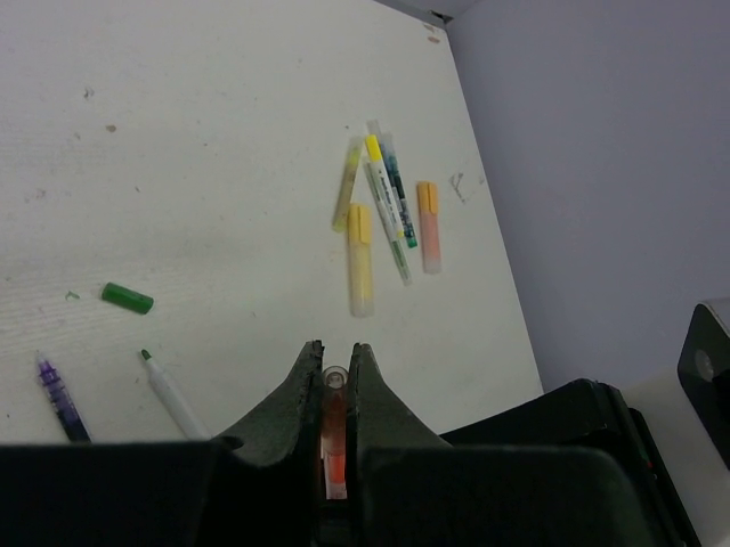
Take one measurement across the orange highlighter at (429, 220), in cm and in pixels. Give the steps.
Physical size ≈ 11.7 cm
Edge pixels: (426, 181), (434, 273)
Apparent size = sqrt((434 - 426)^2 + (273 - 181)^2) = 92 px
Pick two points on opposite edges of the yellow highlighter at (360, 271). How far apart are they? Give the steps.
Physical size ≈ 11.6 cm
Edge pixels: (359, 204), (362, 316)
Apparent size = sqrt((362 - 359)^2 + (316 - 204)^2) = 112 px
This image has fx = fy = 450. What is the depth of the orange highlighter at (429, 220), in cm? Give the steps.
Depth = focal length * physical size / apparent size = 450 * 11.7 / 92 = 57.2 cm
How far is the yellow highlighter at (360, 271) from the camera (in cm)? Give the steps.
Depth = focal length * physical size / apparent size = 450 * 11.6 / 112 = 46.6 cm
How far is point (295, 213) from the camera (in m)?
0.422
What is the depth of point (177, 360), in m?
0.320
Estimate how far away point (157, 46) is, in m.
0.359
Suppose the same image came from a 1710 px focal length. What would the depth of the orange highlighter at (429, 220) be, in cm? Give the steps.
Depth = focal length * physical size / apparent size = 1710 * 11.7 / 92 = 217.5 cm
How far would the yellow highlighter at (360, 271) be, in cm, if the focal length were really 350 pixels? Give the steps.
Depth = focal length * physical size / apparent size = 350 * 11.6 / 112 = 36.2 cm
